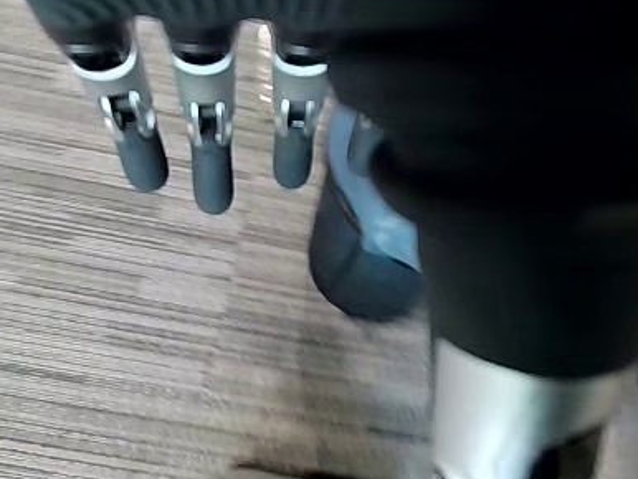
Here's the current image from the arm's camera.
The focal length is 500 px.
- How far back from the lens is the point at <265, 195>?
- The depth is 65.8 centimeters.
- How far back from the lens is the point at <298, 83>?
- The depth is 14.4 centimeters.
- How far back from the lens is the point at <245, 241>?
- The depth is 63.0 centimeters.
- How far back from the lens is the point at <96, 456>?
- The depth is 51.0 centimeters.
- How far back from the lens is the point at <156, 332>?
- The depth is 57.0 centimeters.
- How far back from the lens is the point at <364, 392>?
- The depth is 58.7 centimeters.
